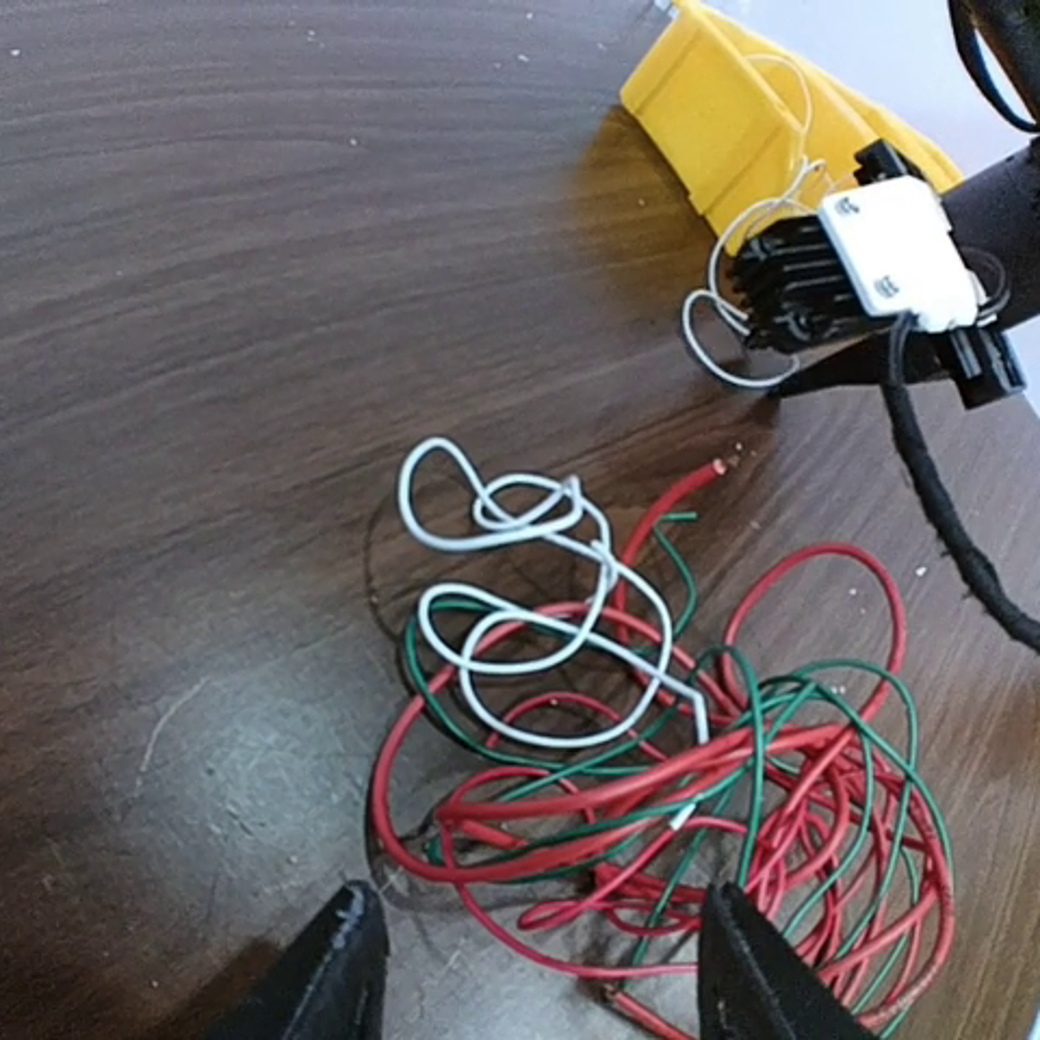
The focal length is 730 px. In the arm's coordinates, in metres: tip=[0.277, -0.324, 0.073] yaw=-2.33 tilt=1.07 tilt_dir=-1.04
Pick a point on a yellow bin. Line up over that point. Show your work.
Yellow bin: at (716, 96)
Spot straight below the gripper: (410, 930)
Error right in the picture ≈ 0.100 m
Error up in the picture ≈ 0.371 m
Picture right, in the arm's axes = (cos(yaw), sin(yaw)) = (cos(-2.33), sin(-2.33)) = (-0.688, -0.725)
Picture up, in the arm's axes = (-sin(yaw), cos(yaw)) = (0.725, -0.688)
Move = error right × picture right + error up × picture up = 0.100 × (-0.688, -0.725) + 0.371 × (0.725, -0.688) = (0.200, -0.328) m
Goal = tip + move = (0.277, -0.324) + (0.200, -0.328) = (0.477, -0.652) m
Length of the move = √(0.200² + (-0.328)²) = 0.384 m
Lined up to begin with (within 0.02 m)? 0.384 ≥ 0.02, so no
